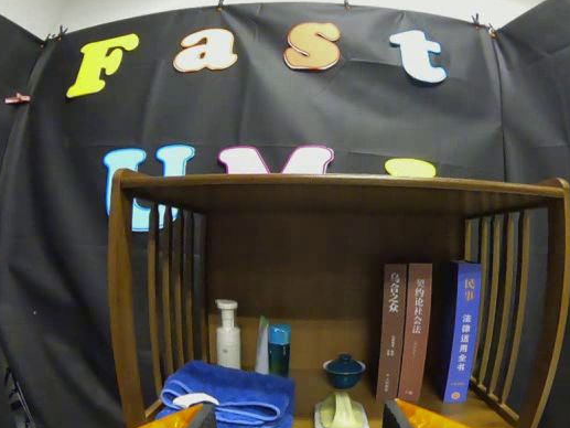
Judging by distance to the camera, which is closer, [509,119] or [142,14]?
[509,119]

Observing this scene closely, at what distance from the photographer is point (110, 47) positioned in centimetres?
117.7

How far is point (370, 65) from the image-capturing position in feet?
3.669

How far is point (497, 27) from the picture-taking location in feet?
3.800

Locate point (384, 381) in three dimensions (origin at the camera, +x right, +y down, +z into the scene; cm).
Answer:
(16.0, 30.4, 50.6)

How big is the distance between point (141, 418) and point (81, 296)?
2.643 feet

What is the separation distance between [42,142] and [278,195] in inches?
44.67

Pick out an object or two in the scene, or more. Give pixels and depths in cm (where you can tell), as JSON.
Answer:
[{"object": "small wooden cabinet", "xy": [335, 212]}, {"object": "teal container", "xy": [280, 348], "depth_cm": 56.2}, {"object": "small teal lidded cup", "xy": [344, 371], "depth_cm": 55.6}, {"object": "pale stand", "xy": [343, 419], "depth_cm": 38.3}, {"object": "white bottle", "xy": [228, 334], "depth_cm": 57.5}, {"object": "folded blue towel", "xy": [236, 402], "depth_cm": 40.3}]

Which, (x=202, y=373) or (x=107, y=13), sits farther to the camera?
(x=107, y=13)

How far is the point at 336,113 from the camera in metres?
1.089

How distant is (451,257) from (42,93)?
5.096ft

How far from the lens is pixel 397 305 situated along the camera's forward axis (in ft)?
1.707

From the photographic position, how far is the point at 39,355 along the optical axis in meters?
0.982

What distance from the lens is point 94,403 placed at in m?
0.971

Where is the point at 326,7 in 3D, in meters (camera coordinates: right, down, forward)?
(0.148, -0.935, 1.184)

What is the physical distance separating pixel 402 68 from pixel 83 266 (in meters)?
1.296

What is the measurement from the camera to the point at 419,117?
1.079 m

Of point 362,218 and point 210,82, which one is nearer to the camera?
point 362,218
